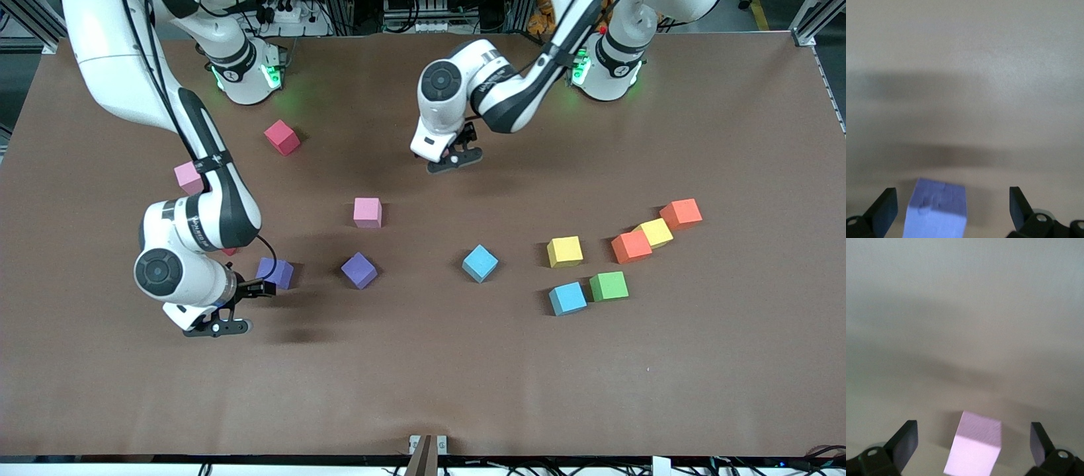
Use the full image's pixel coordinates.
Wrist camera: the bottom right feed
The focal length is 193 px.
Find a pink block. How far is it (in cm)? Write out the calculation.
Pixel: (975, 448)
Edge pixels: (953, 441), (998, 455)
Size in the image = √((998 − 953)² + (455 − 441)²) = 47 px
Physical size ≈ 5.8 cm
Distance = focal length × physical size / size in the image = 193 × 5.8 / 47 = 23.8 cm
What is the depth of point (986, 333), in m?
0.245
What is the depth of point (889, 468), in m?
0.085
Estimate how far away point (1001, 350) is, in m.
0.251
